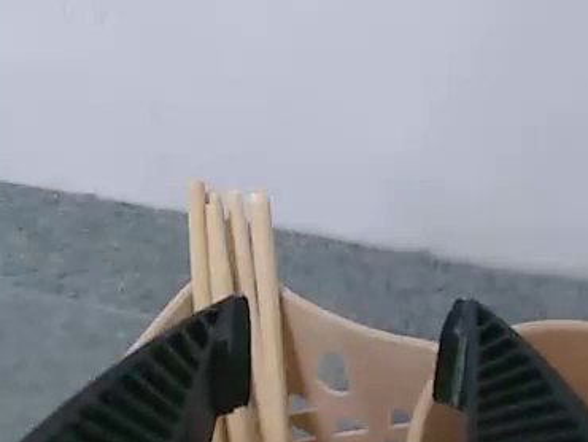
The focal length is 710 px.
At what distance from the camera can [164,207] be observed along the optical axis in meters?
0.453

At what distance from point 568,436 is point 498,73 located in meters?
0.294

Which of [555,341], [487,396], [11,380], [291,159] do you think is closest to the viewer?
[487,396]

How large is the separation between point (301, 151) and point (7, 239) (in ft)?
0.590

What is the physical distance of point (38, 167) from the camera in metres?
0.470

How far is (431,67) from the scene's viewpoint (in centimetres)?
36.7

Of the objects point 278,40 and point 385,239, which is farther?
point 385,239

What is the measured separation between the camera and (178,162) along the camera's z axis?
0.445 m

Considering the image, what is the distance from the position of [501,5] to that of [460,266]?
15.9 centimetres

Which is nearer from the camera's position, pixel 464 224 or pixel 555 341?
pixel 555 341

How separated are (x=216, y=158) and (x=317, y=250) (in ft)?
0.272

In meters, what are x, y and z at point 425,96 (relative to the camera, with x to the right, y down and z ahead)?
(0.070, -0.067, 0.378)

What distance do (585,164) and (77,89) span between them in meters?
0.293

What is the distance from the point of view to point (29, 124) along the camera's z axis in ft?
1.472

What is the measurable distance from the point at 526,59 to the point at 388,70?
70mm

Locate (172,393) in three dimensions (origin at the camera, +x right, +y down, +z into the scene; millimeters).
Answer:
(-16, 22, 95)

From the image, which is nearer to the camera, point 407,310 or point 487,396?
point 487,396

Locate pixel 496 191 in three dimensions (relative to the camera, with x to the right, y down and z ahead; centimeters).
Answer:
(11.7, -1.7, 41.0)

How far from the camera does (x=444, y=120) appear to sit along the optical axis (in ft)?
1.266

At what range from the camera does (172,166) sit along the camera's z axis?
448 millimetres

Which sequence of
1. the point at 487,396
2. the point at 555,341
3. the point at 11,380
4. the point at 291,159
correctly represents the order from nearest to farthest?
the point at 487,396, the point at 555,341, the point at 11,380, the point at 291,159

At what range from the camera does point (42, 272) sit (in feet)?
1.339

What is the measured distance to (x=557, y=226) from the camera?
41.8 centimetres
